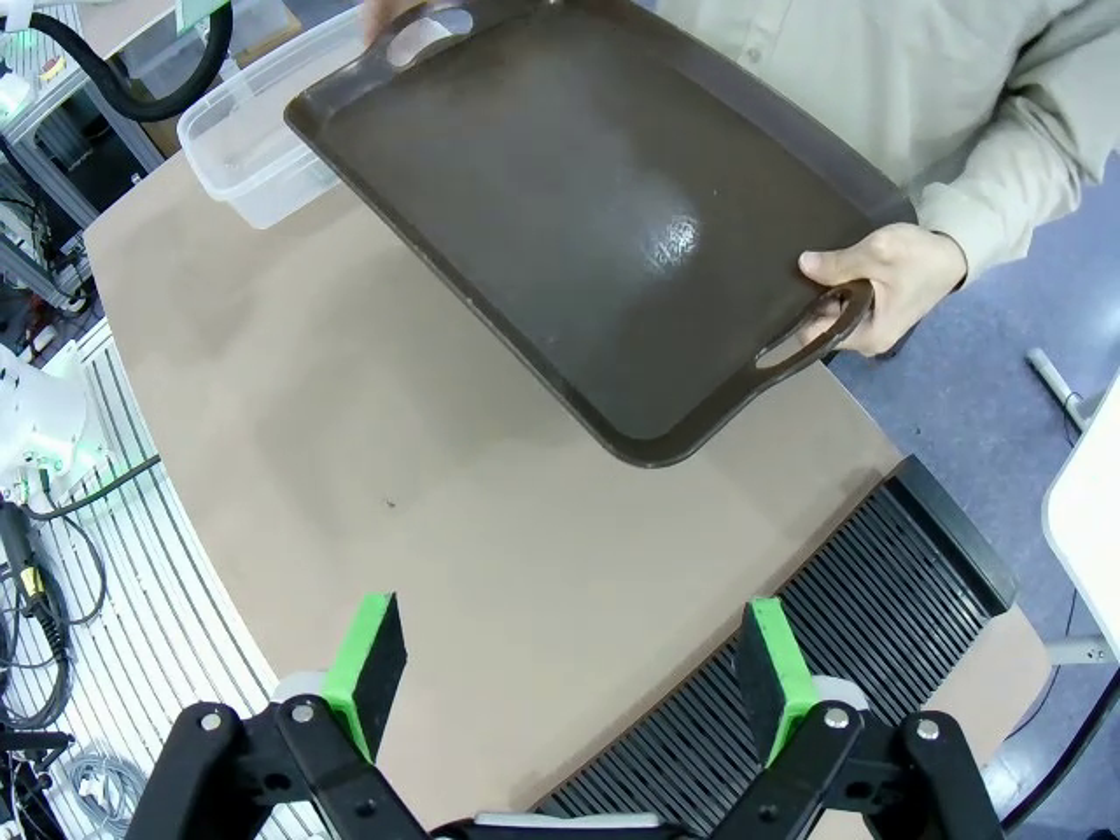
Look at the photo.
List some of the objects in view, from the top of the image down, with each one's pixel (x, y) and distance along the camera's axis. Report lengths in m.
- clear plastic container: [237, 140]; 0.695 m
- black ribbed mat: [903, 588]; 0.503 m

